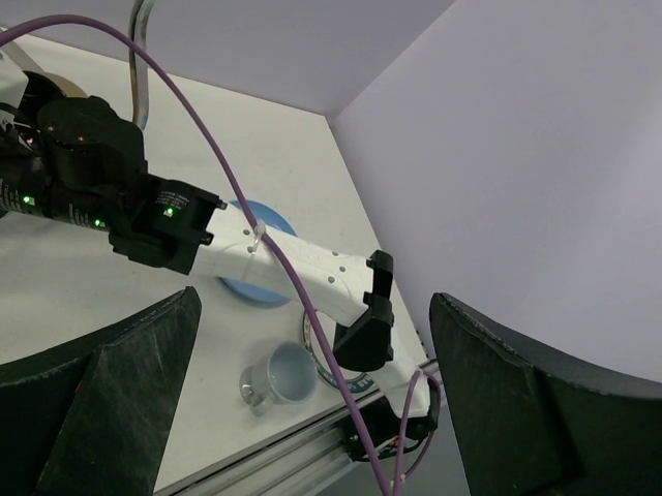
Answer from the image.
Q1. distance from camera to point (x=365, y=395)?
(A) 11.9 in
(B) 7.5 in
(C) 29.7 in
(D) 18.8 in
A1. (C)

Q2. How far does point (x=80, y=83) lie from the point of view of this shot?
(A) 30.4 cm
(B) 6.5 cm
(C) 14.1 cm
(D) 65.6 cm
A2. (D)

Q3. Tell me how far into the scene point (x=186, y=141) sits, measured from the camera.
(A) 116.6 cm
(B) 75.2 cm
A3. (B)

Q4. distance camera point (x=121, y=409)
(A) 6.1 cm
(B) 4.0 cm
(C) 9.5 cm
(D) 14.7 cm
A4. (C)

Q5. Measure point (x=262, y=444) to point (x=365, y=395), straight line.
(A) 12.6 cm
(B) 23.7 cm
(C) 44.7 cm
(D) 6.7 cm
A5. (B)

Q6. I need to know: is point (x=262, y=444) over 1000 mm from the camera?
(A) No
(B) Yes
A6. (A)

